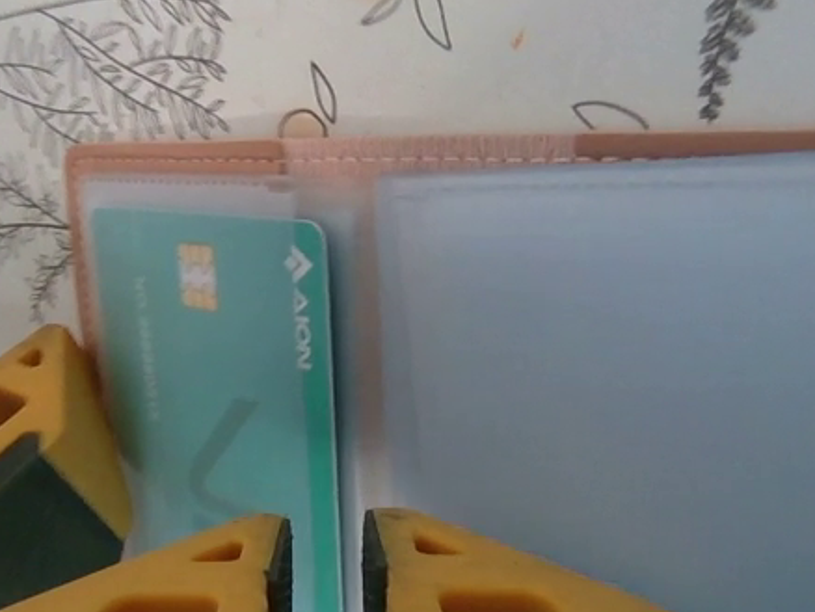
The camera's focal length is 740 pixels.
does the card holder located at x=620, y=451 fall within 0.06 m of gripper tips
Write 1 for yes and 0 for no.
1
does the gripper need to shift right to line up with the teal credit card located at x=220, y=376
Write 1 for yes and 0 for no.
0
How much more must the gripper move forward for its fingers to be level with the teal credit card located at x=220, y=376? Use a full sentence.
The along-axis distance from the fingertips to the teal credit card located at x=220, y=376 works out to 0.040 m.
